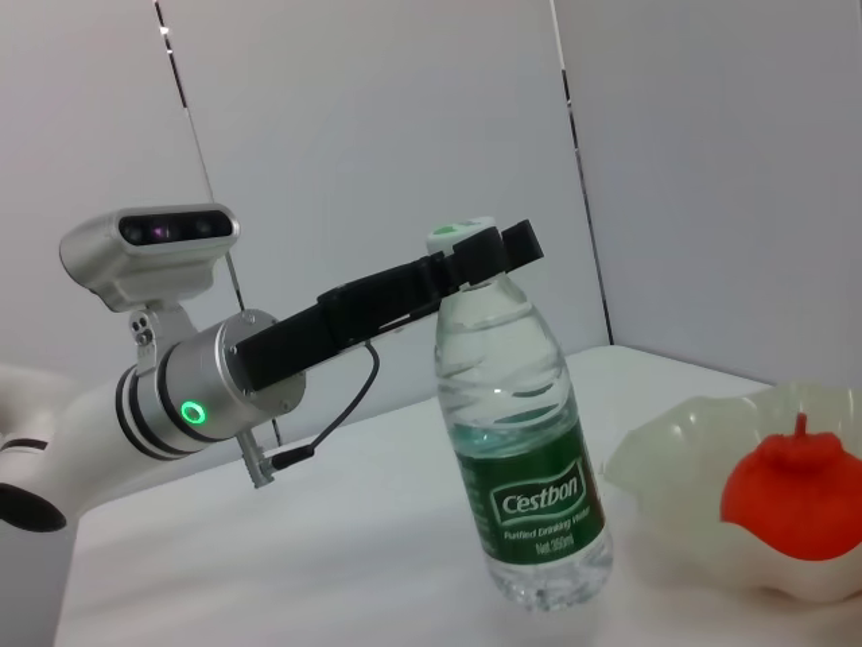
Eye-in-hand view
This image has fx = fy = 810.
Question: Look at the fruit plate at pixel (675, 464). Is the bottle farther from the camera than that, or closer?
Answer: Closer

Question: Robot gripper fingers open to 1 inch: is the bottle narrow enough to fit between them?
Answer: No

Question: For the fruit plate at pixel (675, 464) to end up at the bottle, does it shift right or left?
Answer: Left

